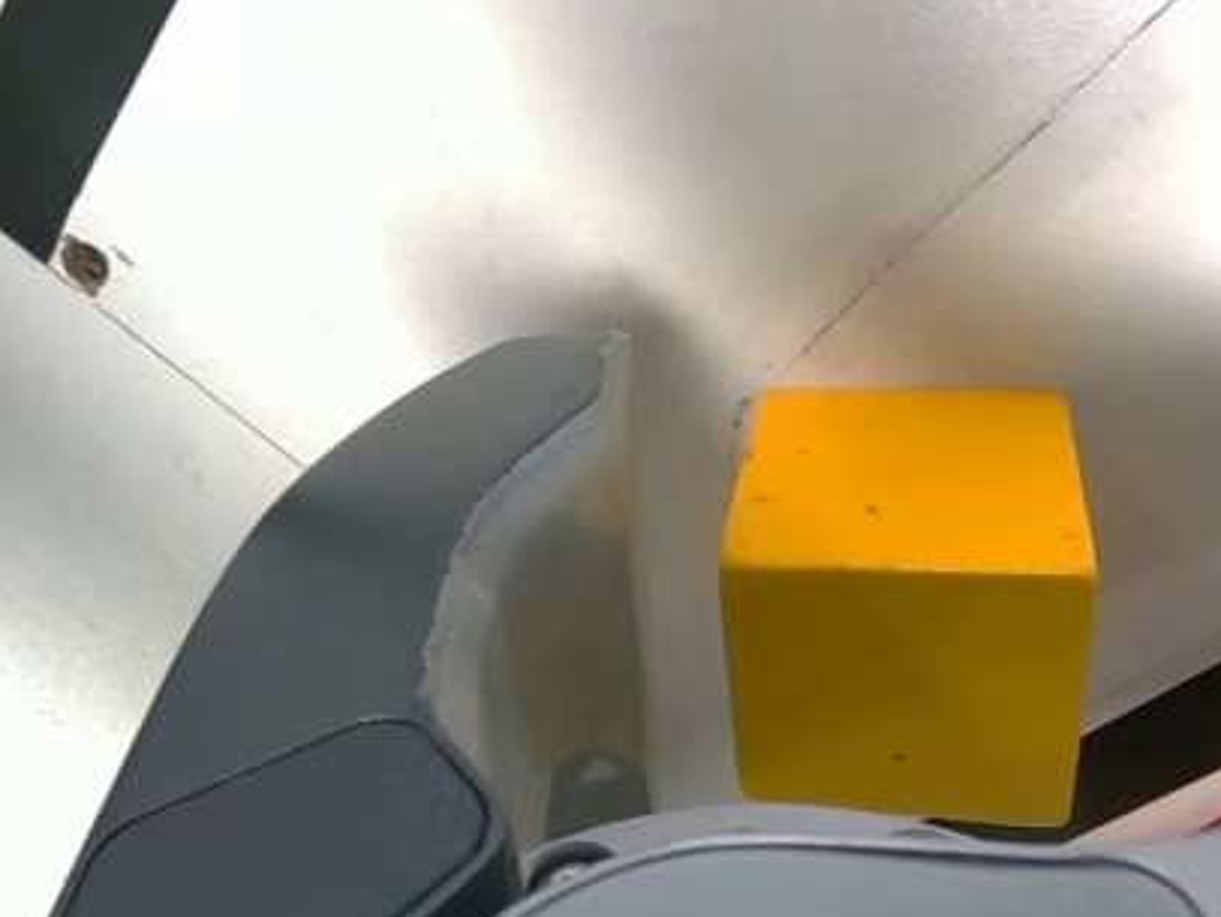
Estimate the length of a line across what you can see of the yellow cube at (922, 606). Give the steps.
Physical size ≈ 3.9 cm
Endpoints: (722, 604), (1092, 609)
Size in the image = √((1092 − 722)² + (609 − 604)²) = 370 px
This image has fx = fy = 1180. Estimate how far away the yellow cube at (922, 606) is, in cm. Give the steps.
Distance from the camera = focal length × physical size / size in the image = 1180 × 3.9 / 370 = 12.4 cm
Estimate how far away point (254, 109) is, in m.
0.158
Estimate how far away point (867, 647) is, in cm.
13.2
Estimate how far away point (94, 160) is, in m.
0.168
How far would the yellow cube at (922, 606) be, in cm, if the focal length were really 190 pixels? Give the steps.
Distance from the camera = focal length × physical size / size in the image = 190 × 3.9 / 370 = 2.0 cm
